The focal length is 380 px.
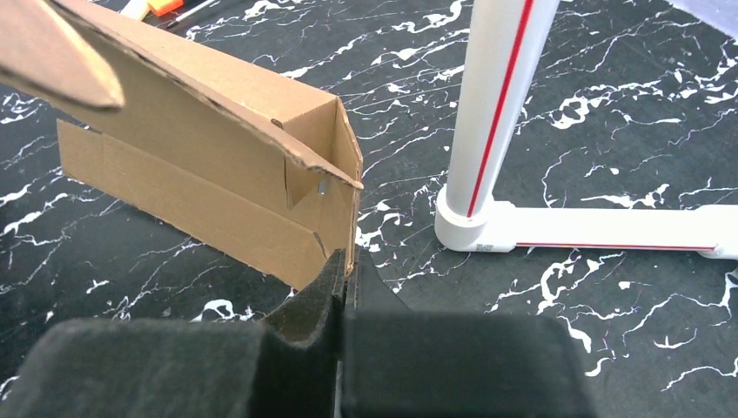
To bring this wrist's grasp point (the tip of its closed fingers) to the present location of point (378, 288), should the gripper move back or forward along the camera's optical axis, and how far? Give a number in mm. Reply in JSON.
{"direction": "back", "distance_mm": 50}

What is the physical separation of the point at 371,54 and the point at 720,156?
0.299 metres

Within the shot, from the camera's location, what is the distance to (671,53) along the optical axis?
0.336 meters

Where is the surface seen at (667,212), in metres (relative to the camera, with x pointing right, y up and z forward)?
(0.188, 0.000, 0.235)

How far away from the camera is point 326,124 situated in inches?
6.60

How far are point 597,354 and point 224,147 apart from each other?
0.238 metres

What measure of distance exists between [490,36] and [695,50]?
1.133ft

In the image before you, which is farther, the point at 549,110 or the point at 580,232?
the point at 549,110

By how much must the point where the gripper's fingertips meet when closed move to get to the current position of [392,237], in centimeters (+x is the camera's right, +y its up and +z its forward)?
(2.4, 0.0, 12.1)

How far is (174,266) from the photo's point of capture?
274 mm

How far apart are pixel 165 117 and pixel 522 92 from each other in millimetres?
166

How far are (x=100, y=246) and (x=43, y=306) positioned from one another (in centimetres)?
5.3

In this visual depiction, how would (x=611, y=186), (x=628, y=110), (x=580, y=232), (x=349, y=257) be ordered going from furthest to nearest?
(x=628, y=110) → (x=611, y=186) → (x=580, y=232) → (x=349, y=257)

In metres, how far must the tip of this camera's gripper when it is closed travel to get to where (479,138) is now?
0.073

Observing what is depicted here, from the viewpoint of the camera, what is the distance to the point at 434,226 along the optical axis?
0.270 m

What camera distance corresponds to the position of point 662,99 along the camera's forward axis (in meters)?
0.311

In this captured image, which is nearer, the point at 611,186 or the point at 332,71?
the point at 611,186

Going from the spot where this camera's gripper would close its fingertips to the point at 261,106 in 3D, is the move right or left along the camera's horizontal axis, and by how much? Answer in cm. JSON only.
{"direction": "left", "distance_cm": 3.6}

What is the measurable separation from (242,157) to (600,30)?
1.209 feet

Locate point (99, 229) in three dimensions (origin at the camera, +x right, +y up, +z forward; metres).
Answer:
(-0.214, -0.013, 0.296)

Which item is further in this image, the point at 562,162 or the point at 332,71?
the point at 332,71

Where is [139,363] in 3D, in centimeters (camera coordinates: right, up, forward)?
(-1.9, -1.2, 3.1)

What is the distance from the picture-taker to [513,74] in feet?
0.411

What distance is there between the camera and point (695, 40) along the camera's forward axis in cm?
34.2

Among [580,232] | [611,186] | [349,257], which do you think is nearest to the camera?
[349,257]

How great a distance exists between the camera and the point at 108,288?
0.270 metres

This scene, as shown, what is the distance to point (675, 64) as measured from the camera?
1.081ft
